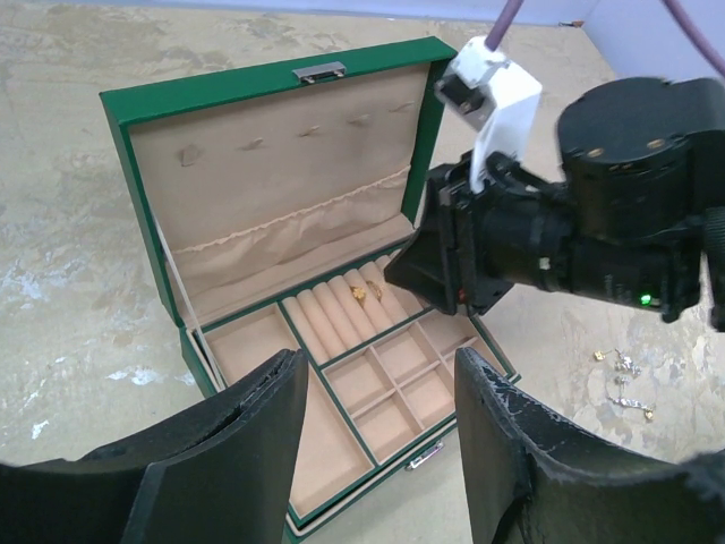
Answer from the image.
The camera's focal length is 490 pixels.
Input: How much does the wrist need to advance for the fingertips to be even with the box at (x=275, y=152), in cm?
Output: About 19.4cm along the axis.
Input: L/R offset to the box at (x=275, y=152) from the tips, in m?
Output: It comes to 0.077m left.
